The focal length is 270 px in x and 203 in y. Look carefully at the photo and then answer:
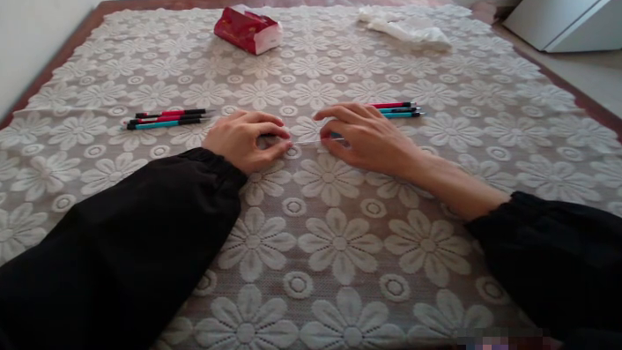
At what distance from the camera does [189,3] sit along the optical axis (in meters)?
0.599

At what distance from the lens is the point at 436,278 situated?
1.117ft

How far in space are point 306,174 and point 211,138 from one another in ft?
0.459

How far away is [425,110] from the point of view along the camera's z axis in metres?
0.444

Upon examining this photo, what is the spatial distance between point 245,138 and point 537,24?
217.4cm

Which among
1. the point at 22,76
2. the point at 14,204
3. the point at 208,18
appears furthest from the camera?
the point at 208,18

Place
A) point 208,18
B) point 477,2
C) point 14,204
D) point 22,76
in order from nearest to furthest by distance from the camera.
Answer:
1. point 14,204
2. point 22,76
3. point 208,18
4. point 477,2

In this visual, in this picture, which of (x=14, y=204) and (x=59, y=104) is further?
(x=59, y=104)

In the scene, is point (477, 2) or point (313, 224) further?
point (477, 2)

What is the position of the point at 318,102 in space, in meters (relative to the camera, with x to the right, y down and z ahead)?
(0.013, -0.157, 0.439)

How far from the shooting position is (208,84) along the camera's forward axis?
44.5cm

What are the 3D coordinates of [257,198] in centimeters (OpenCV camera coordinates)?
(-7.0, 3.8, 35.8)

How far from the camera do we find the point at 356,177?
1.252 ft

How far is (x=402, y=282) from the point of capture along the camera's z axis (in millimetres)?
335

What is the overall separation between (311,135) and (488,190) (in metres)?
0.223

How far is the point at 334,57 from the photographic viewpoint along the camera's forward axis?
0.500 meters

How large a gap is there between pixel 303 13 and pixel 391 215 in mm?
636

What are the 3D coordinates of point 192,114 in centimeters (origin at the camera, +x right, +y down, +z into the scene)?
(-19.0, -12.4, 40.3)

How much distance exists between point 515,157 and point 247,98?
16.15 inches

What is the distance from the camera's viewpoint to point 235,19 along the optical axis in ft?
1.508

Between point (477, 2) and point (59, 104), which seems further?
point (477, 2)

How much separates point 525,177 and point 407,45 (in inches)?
15.08

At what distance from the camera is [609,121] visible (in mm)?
466
